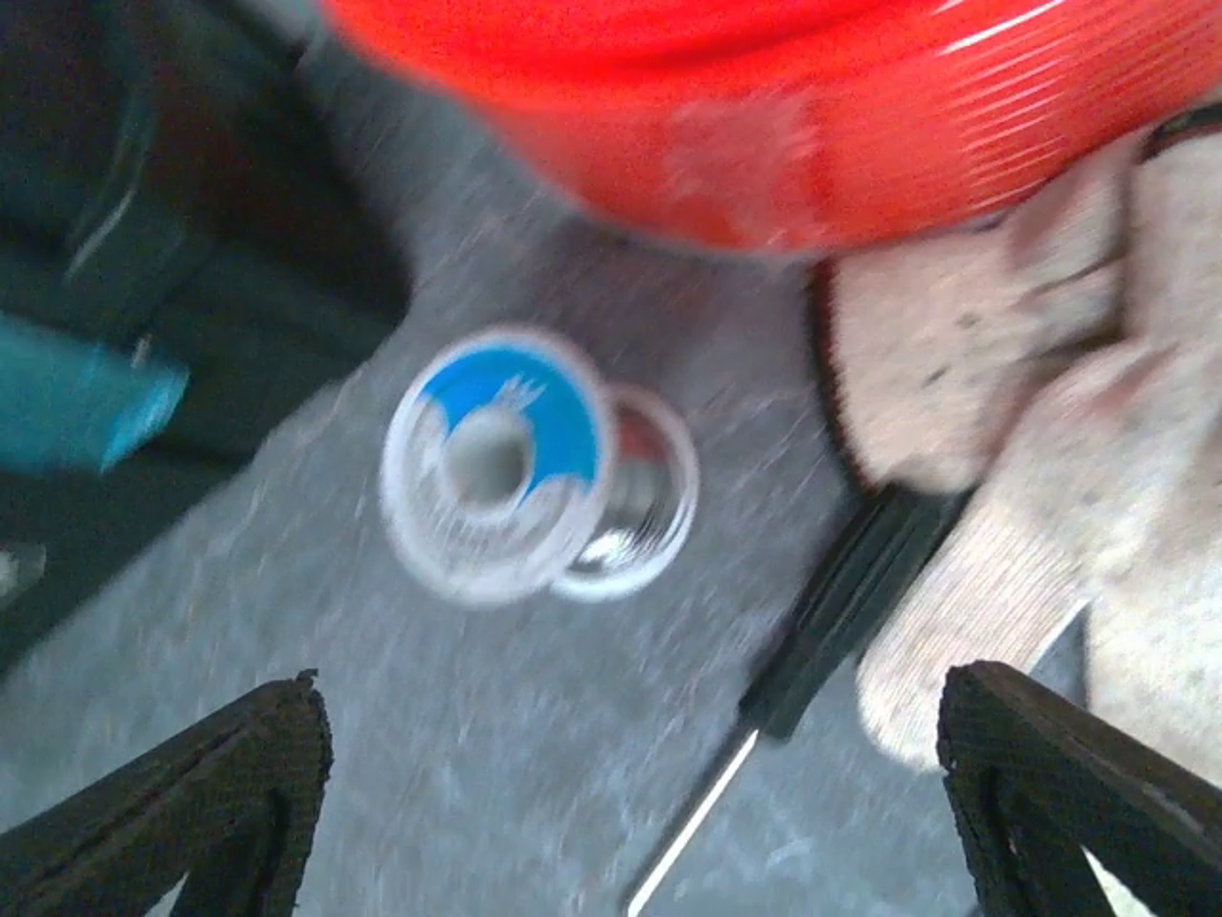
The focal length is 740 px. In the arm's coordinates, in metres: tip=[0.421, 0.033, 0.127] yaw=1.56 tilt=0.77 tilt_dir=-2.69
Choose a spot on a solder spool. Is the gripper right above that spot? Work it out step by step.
Solder spool: at (537, 476)
Going straight down, the gripper lands at: (780, 661)
Gap right in the picture ≈ -0.042 m
Gap up in the picture ≈ 0.043 m
Picture right, in the arm's axes = (cos(yaw), sin(yaw)) = (cos(1.56), sin(1.56)) = (0.011, 1.000)
Picture up, in the arm's axes = (-sin(yaw), cos(yaw)) = (-1.000, 0.011)
Move = gap right × picture right + gap up × picture up = -0.042 × (0.011, 1.000) + 0.043 × (-1.000, 0.011) = (-0.043, -0.042) m
New position = tip + move = (0.421, 0.033) + (-0.043, -0.042) = (0.378, -0.009) m
Length of the move = √((-0.043)² + (-0.042)²) = 0.060 m
Lined up (within 0.02 m)? 0.060 ≥ 0.02, so no
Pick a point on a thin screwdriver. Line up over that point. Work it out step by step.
Thin screwdriver: at (888, 543)
Going straight down, the gripper lands at: (780, 661)
Gap right in the picture ≈ 0.029 m
Gap up in the picture ≈ 0.028 m
Picture right, in the arm's axes = (cos(yaw), sin(yaw)) = (cos(1.56), sin(1.56)) = (0.011, 1.000)
Picture up, in the arm's axes = (-sin(yaw), cos(yaw)) = (-1.000, 0.011)
Move = gap right × picture right + gap up × picture up = 0.029 × (0.011, 1.000) + 0.028 × (-1.000, 0.011) = (-0.028, 0.029) m
New position = tip + move = (0.421, 0.033) + (-0.028, 0.029) = (0.393, 0.062) m
Length of the move = √((-0.028)² + 0.029²) = 0.040 m
Lined up already (within 0.02 m)? 0.040 ≥ 0.02, so no
